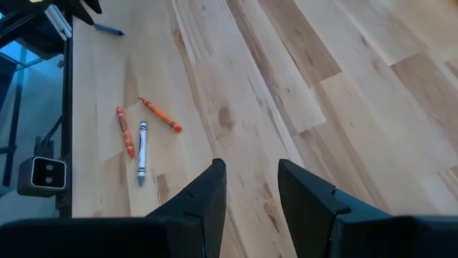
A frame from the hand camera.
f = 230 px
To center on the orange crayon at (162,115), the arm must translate left.
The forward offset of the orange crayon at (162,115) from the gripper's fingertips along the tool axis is 21.7cm.
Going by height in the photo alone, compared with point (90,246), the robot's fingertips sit higher.
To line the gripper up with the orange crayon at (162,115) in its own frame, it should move 11.1cm to the left and 4.2cm down.
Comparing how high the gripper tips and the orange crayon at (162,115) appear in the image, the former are lower.
